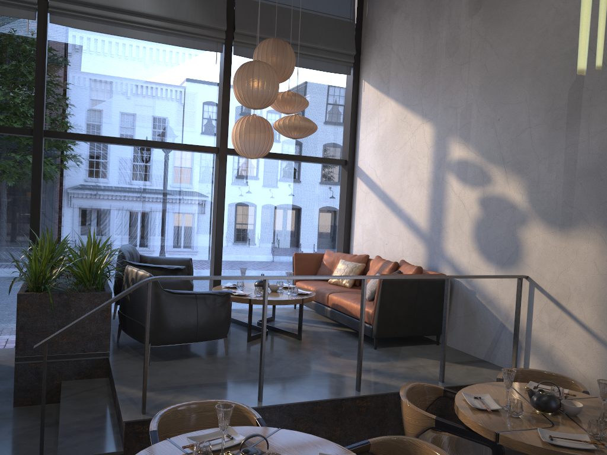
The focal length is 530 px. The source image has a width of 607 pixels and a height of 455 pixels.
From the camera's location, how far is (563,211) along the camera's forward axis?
4179 millimetres

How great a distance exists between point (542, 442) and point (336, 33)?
5831mm

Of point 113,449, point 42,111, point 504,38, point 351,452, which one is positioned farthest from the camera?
point 42,111

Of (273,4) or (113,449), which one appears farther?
(273,4)

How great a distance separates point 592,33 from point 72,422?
4.68 m

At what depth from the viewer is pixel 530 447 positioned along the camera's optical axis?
2.60 metres

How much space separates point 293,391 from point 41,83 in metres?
4.35

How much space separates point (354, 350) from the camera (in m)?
5.01

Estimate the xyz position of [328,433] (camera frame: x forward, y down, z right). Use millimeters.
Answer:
(3708, 1453, 178)

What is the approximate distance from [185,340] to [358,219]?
3.47 metres

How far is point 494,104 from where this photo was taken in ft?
16.1

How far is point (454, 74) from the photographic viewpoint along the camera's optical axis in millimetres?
5436

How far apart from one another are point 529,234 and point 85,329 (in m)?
3.80

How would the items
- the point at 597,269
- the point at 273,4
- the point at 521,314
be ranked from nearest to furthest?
the point at 597,269, the point at 521,314, the point at 273,4

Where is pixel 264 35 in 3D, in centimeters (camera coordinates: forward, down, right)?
(663, -243, -49)

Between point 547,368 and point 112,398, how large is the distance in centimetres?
343

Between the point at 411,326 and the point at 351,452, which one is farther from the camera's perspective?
the point at 411,326

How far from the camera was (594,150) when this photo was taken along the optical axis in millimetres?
3945

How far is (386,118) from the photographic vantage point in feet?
21.6

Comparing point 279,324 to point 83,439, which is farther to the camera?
point 279,324

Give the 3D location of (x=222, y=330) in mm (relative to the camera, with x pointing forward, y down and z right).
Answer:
(4530, 886, -697)

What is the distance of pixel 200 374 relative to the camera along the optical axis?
4.05 metres

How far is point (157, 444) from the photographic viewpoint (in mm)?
2393
